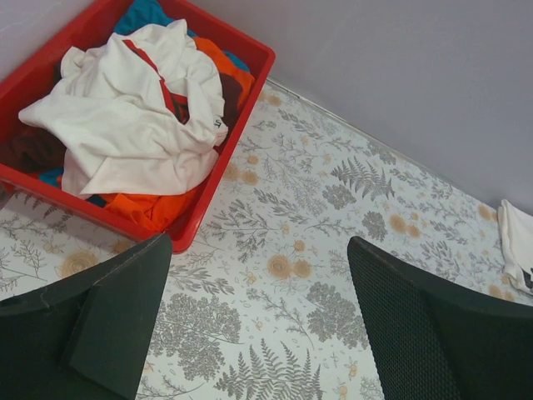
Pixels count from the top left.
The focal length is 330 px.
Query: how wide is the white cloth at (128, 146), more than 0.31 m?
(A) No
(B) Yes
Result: (A)
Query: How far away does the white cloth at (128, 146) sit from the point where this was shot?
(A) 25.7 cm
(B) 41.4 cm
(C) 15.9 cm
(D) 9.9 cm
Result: (B)
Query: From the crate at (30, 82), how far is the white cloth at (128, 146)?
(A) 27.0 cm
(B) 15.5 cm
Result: (B)
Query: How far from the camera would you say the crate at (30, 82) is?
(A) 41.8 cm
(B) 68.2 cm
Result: (A)
